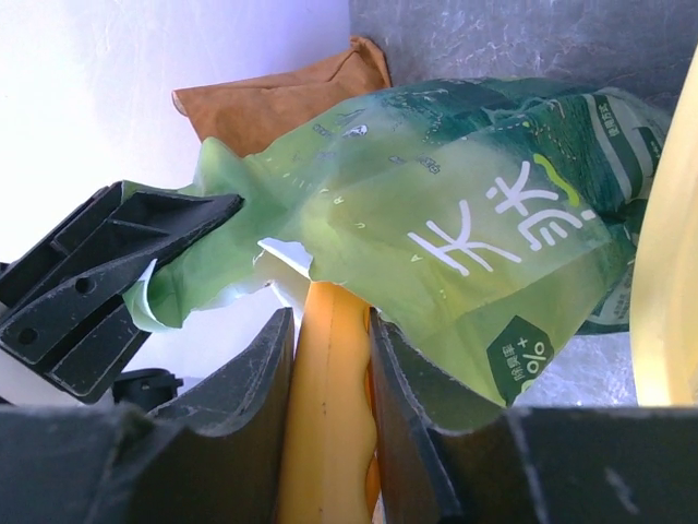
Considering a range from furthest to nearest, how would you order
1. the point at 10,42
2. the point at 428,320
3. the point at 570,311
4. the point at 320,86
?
the point at 10,42 > the point at 320,86 > the point at 570,311 > the point at 428,320

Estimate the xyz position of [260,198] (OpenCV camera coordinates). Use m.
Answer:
(-0.041, -0.030, 0.218)

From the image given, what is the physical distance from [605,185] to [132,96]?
71.8cm

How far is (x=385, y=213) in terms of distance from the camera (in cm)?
15.6

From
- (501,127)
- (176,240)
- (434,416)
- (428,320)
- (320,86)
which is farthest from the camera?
(320,86)

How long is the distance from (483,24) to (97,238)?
1.139ft

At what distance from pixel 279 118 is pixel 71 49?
0.371 m

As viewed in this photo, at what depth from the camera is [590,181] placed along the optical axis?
19.4cm

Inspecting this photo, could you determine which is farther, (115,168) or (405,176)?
(115,168)

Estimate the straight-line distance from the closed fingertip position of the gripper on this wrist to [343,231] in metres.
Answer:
0.028

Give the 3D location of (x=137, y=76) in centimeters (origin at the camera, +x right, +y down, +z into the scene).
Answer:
(-32.3, -28.3, 70.6)

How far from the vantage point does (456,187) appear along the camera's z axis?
0.544 ft

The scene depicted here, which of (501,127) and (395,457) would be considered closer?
(395,457)

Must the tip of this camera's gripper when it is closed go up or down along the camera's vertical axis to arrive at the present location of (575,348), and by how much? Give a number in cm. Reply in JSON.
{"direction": "down", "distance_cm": 4.9}

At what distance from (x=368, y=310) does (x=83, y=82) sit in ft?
2.418

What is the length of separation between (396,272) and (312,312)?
2.8cm

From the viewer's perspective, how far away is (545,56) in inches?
13.31

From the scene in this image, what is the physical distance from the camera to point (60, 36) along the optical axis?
65.3cm

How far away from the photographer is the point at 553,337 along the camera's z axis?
0.154m

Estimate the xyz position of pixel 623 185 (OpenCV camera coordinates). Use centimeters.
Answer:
(11.4, -3.2, 19.6)

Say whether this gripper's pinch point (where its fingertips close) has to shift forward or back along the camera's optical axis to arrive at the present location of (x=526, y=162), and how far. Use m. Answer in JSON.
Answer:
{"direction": "forward", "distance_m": 0.025}

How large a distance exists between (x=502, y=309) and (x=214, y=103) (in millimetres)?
461

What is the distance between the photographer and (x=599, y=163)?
19.7cm

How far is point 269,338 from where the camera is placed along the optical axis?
0.114 metres

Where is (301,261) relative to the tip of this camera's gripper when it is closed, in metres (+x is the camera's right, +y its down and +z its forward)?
(-0.010, -0.018, 0.003)

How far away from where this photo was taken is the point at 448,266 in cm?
14.6
